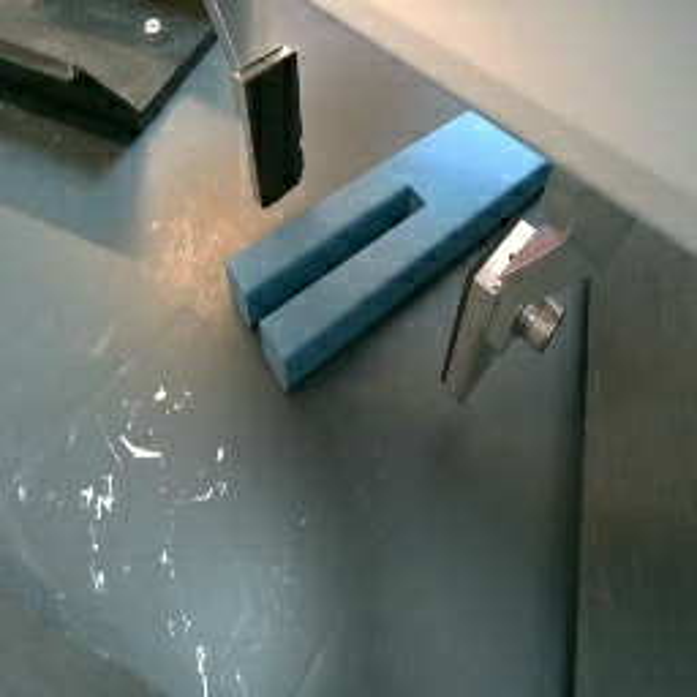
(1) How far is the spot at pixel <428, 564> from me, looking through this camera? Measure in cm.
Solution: 12.2 cm
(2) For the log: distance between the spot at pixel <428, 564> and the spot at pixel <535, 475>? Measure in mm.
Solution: 42 mm
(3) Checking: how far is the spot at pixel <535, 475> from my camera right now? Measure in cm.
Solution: 13.4 cm
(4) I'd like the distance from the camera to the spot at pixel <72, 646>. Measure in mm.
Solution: 105 mm
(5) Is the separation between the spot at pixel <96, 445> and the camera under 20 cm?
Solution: yes
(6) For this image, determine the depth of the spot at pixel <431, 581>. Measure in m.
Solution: 0.120 m
